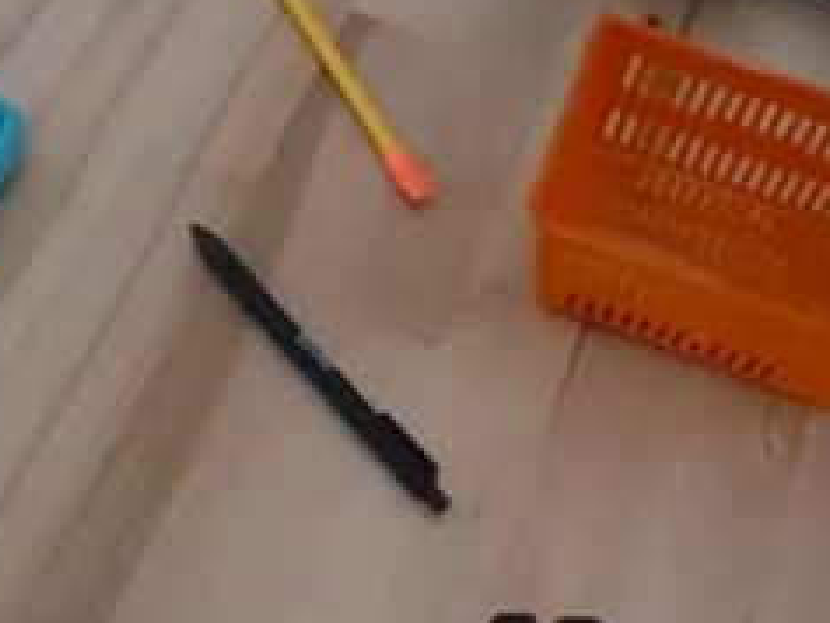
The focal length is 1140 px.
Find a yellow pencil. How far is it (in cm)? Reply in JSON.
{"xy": [400, 162], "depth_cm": 45.0}
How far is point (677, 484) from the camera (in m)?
0.412
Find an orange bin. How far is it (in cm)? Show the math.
Position in the image: (751, 208)
Edges: (708, 362), (808, 86)
Apparent size = √((808 - 708)² + (362 - 86)²) = 294 px
True size ≈ 11.7 cm
Distance = focal length · true size / apparent size = 1140 · 11.7 / 294 = 45.4 cm
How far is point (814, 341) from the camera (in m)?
0.394
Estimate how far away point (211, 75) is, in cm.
46.4
